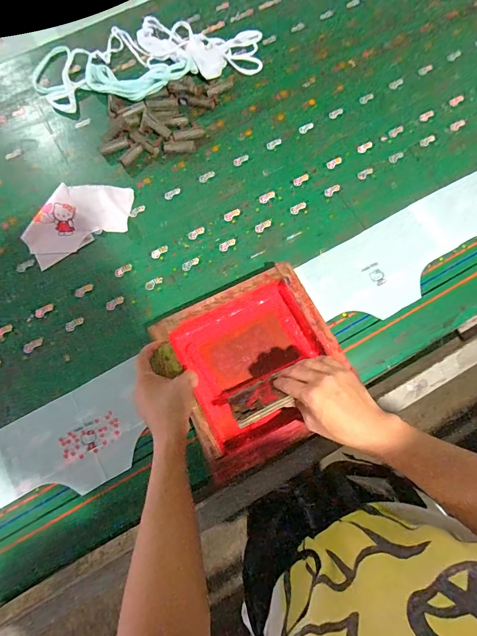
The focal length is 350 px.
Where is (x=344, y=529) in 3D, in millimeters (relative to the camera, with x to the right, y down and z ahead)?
(121, 244, 398)

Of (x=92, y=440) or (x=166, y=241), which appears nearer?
(x=92, y=440)

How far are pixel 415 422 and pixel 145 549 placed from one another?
128.9 cm

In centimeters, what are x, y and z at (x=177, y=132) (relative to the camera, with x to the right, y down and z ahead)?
(-12.2, -37.2, 69.2)

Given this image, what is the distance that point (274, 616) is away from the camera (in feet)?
1.27

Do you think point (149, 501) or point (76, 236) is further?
point (76, 236)

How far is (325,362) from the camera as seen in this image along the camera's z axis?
46.4 centimetres

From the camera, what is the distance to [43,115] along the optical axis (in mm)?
724

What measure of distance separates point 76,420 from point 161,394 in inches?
7.89

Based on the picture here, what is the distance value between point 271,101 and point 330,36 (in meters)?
0.22

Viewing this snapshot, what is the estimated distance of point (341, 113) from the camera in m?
0.70

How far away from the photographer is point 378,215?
64.4 centimetres

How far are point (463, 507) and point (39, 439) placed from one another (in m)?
0.58

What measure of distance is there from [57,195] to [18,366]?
327mm

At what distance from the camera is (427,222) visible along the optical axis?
64.4 centimetres

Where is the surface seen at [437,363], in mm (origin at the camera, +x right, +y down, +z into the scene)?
(327, 74, 569)

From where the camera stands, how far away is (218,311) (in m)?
0.56

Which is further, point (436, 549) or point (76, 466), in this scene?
point (76, 466)

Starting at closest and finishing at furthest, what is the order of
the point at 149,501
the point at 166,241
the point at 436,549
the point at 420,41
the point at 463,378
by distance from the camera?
the point at 436,549 < the point at 149,501 < the point at 166,241 < the point at 420,41 < the point at 463,378

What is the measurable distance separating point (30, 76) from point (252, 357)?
2.551 feet

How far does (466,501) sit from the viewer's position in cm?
36.5

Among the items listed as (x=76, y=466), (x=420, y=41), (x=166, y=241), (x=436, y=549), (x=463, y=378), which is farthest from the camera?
(x=463, y=378)

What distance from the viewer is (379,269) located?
61.0cm
